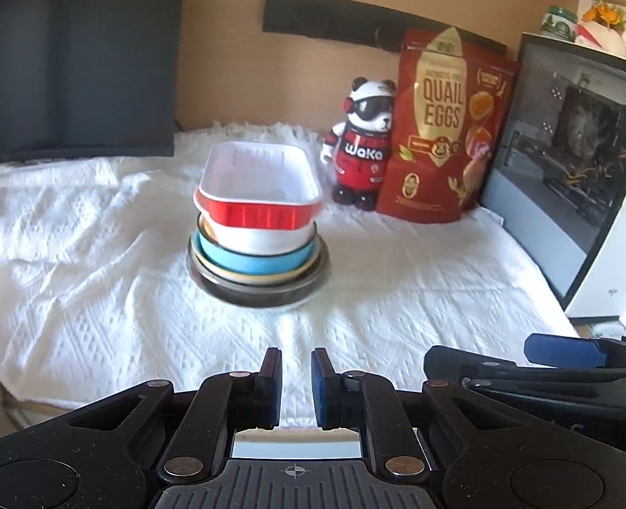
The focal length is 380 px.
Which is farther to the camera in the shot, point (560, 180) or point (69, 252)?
point (560, 180)

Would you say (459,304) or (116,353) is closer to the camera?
(116,353)

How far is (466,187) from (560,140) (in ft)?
0.723

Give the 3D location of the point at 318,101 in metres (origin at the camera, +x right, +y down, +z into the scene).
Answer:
(0.012, -0.305, 0.710)

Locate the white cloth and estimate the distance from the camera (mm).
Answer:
[67, 257], 427 mm

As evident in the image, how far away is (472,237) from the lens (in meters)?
0.695

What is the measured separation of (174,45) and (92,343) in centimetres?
46.5

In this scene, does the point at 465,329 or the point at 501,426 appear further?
the point at 465,329

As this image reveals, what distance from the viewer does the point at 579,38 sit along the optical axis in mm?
488

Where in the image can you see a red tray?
[260, 191]

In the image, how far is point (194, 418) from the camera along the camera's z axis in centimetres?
7.4

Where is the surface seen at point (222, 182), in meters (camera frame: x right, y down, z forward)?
(-0.098, -0.079, 0.397)

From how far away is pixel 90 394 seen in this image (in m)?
0.314

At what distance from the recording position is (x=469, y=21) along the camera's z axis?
62.1cm

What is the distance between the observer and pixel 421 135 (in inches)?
24.01

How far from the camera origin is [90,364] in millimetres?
344

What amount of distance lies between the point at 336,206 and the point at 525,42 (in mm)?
519

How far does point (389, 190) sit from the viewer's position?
687mm

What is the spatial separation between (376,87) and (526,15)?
447 millimetres
